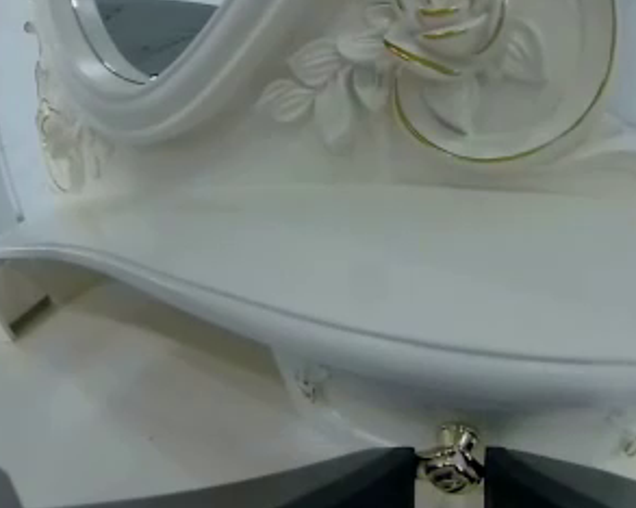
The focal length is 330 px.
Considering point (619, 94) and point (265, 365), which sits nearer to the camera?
point (619, 94)

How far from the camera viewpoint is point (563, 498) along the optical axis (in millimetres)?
47

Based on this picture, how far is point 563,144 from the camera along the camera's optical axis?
13.1cm

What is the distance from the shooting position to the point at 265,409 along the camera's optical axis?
0.637 ft

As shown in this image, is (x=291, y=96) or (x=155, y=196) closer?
(x=291, y=96)

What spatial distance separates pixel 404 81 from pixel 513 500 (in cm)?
19.5

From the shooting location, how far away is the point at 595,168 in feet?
0.412

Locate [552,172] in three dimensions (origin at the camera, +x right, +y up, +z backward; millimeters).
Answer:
(117, 48, -141)

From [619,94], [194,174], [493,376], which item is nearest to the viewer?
[493,376]

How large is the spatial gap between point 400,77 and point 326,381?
15.9cm

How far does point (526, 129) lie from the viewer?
14.1 centimetres

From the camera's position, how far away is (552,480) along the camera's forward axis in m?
0.054

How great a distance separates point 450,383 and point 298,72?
0.206m

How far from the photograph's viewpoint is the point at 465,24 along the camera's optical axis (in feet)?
0.431

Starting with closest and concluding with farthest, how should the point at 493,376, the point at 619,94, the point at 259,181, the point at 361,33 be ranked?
the point at 493,376 → the point at 619,94 → the point at 361,33 → the point at 259,181

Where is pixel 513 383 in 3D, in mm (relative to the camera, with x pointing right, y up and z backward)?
(42, -29, -61)

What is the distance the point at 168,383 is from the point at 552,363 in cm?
25.2

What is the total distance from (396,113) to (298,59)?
0.074 meters

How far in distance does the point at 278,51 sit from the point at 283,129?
0.050m

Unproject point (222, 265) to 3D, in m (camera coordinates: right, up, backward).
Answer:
(-0.040, -0.005, -0.146)

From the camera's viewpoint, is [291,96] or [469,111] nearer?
[469,111]

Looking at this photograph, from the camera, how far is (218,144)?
10.60 inches

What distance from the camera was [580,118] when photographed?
122mm
